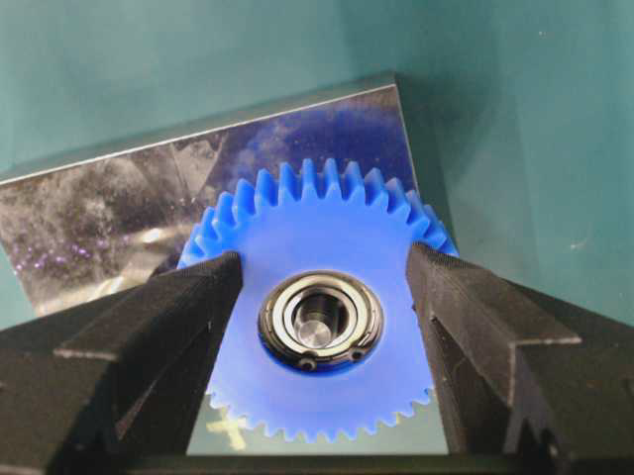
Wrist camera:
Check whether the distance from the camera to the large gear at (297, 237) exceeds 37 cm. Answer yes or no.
No.
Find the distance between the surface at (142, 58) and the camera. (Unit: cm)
22.4
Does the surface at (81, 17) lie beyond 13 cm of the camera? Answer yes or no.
Yes.
